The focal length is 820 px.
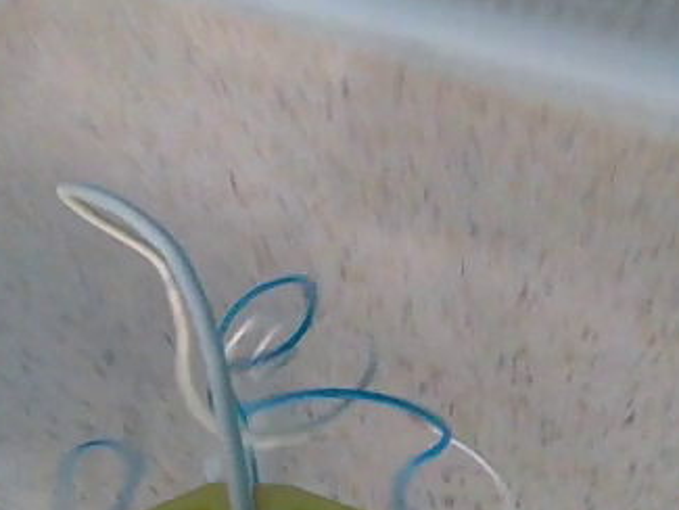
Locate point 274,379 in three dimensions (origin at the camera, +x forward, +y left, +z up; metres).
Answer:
(0.294, 0.024, -0.044)

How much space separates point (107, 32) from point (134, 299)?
13.7 cm

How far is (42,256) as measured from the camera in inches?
13.58

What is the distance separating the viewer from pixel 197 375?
0.993 feet

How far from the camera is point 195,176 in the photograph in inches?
13.11

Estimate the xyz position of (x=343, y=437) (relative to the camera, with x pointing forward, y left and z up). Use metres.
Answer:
(0.280, -0.001, -0.061)

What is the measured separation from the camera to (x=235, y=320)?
0.31 metres

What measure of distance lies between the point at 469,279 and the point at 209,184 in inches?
4.41

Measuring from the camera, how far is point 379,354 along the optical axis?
285 millimetres

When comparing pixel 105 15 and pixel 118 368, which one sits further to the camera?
pixel 105 15

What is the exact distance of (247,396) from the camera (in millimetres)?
296

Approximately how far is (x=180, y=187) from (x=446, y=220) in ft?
0.36

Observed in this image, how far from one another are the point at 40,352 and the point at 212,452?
0.09 m

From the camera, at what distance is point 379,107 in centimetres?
31.6

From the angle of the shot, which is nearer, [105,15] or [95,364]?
[95,364]

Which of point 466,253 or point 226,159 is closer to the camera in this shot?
point 466,253

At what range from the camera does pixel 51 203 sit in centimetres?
35.3
